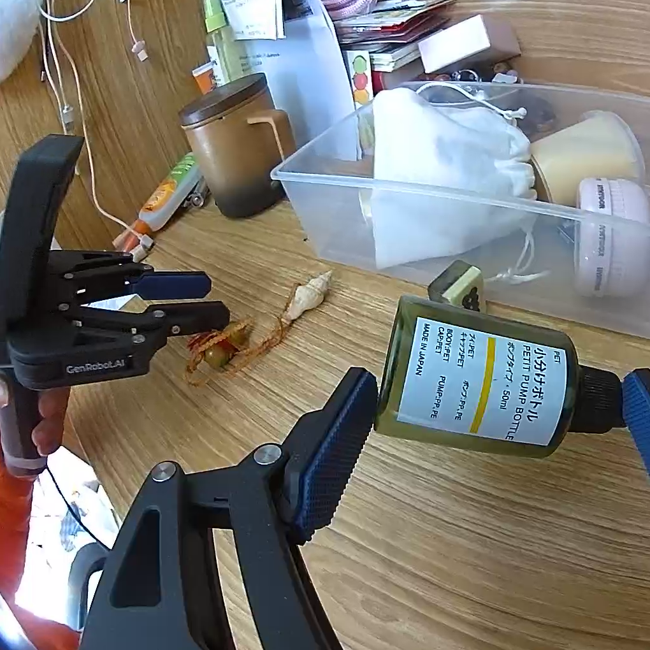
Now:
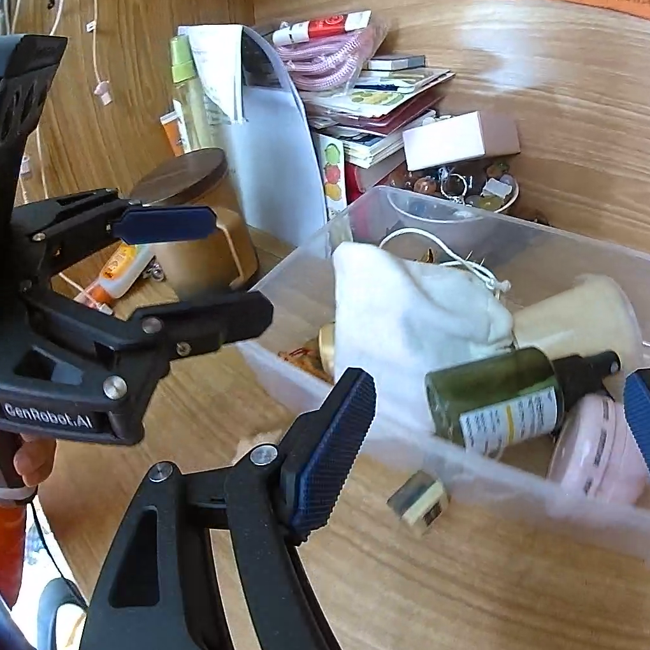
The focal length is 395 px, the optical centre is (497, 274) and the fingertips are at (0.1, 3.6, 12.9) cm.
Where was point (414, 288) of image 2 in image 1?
[443, 118]
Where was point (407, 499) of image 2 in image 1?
[446, 283]
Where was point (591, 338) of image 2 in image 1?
[600, 157]
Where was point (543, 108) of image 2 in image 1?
[534, 14]
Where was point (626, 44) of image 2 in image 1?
out of view
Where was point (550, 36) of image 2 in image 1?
out of view
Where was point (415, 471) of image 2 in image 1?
[452, 262]
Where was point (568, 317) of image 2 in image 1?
[577, 139]
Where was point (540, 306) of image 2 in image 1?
[552, 136]
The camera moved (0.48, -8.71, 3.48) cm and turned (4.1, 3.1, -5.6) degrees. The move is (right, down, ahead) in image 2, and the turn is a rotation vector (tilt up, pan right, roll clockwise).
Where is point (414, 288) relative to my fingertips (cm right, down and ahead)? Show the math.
Same point in image 1: (443, 118)
Lens distortion: too large to triangulate
Depth by eye ≈ 18.6 cm
Right of the camera = (x - centre x) · depth / focal length = (414 - 497) · 18.6 / 395 = -3.9 cm
Down from the camera = (y - centre y) · depth / focal length = (288 - 274) · 18.6 / 395 = 0.7 cm
Offset = (right, down, depth) - fingertips = (-3.9, 0.7, 18.6) - (0.1, 3.6, 12.9) = (-4.0, -2.9, 5.7) cm
Between the fingers? no
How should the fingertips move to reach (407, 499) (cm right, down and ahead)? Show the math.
Same point in image 1: (446, 283)
Lens distortion: too large to triangulate
Depth by eye ≈ 15.5 cm
Right of the camera ≈ -4.1 cm
Down from the camera ≈ 10.2 cm
Offset = (right, down, depth) - fingertips = (-4.1, 10.2, 15.5) - (0.1, 3.6, 12.9) = (-4.2, 6.6, 2.6) cm
Between the fingers? no
